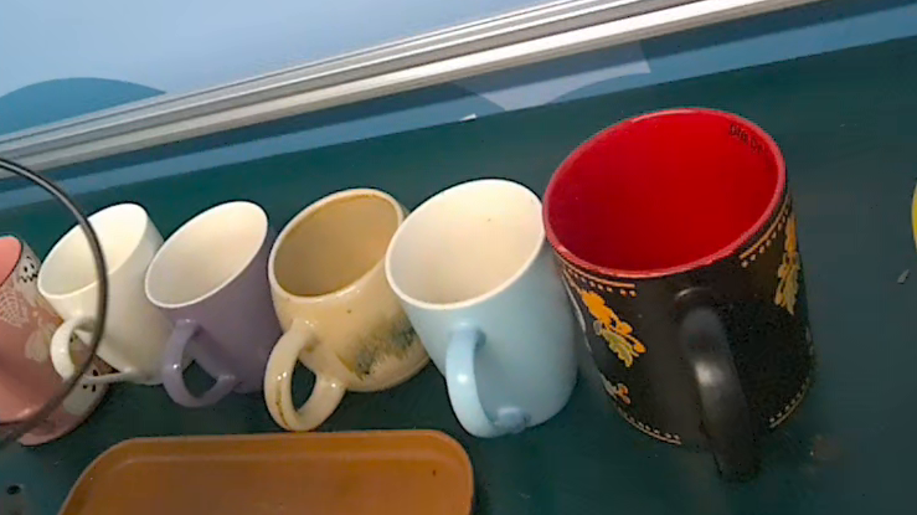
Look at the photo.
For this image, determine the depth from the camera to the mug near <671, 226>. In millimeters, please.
425 millimeters.
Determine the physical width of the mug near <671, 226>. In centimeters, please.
9.3 centimeters.
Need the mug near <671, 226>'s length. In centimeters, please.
15.3 centimeters.
